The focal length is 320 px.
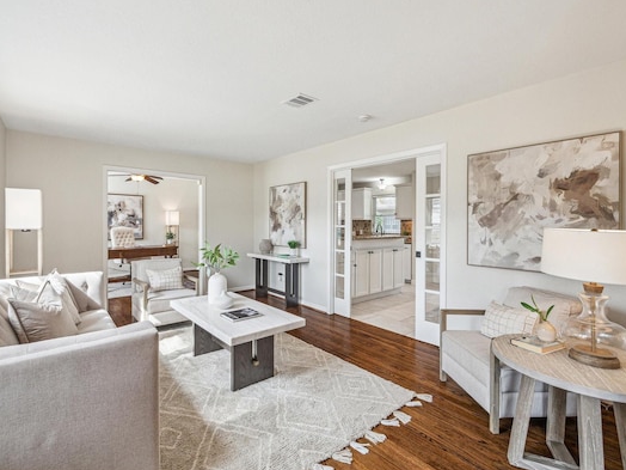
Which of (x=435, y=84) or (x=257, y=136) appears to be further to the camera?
(x=257, y=136)

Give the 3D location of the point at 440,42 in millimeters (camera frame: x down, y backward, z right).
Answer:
(-1222, -2070, 795)

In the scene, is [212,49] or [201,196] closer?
[212,49]

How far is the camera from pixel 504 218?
2.92m

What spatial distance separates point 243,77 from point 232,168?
342 centimetres

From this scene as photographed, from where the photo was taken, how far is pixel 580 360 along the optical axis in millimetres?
1715

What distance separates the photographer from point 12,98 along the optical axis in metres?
2.68

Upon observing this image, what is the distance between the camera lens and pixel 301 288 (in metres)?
5.11

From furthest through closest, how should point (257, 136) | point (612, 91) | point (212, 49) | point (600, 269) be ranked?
1. point (257, 136)
2. point (612, 91)
3. point (212, 49)
4. point (600, 269)

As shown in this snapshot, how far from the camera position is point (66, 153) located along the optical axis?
13.0 ft

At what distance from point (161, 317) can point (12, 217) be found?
181 cm

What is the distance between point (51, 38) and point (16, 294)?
176cm

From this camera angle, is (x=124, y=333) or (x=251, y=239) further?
(x=251, y=239)

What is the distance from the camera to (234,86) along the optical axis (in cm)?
259

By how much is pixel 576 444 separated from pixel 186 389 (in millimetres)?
2559

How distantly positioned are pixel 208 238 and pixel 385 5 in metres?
4.50

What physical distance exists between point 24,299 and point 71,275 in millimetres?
902

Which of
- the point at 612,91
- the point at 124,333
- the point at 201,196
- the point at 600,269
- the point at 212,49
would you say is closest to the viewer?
the point at 124,333

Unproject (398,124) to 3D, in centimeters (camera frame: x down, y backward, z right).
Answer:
(-127, -372, 96)

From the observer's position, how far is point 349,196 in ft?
14.5

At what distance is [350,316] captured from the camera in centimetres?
445

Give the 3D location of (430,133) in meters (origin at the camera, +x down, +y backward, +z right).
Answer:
(-1.07, -3.44, 1.22)

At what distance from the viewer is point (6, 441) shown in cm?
100
